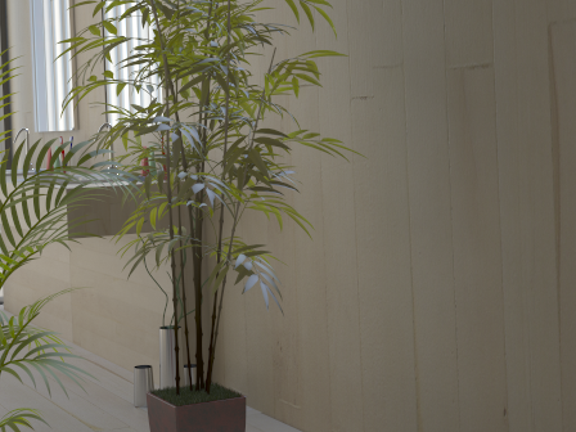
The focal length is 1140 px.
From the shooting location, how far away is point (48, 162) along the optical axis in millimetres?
5335

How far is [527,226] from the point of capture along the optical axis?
267 centimetres

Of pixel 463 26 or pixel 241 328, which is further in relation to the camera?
pixel 241 328

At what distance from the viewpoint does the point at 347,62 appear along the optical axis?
3.27 metres

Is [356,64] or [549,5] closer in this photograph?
[549,5]

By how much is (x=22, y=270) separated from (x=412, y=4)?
3483mm

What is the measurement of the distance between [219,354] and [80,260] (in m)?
1.16

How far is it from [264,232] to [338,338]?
1.73 ft

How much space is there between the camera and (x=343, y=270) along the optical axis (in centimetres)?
337

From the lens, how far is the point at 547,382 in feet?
8.71

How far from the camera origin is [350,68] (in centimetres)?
326

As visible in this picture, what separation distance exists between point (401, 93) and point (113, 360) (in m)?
2.20

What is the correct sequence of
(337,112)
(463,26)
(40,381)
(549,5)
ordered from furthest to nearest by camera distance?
(40,381) > (337,112) > (463,26) > (549,5)

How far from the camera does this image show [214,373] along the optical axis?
4.21 m

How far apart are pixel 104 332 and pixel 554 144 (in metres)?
2.73

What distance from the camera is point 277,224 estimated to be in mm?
3711

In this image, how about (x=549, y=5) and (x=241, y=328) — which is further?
(x=241, y=328)

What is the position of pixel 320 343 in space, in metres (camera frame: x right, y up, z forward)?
(0.10, -0.39, 3.52)

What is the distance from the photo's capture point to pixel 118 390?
4.27 m

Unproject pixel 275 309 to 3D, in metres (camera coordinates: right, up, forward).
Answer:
(-0.04, -0.30, 3.76)

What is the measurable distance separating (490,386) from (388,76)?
857 millimetres

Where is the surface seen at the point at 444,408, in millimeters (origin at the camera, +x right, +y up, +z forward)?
(396, -489, 3001)

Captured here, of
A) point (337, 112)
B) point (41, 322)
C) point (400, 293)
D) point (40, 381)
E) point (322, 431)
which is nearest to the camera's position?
point (400, 293)
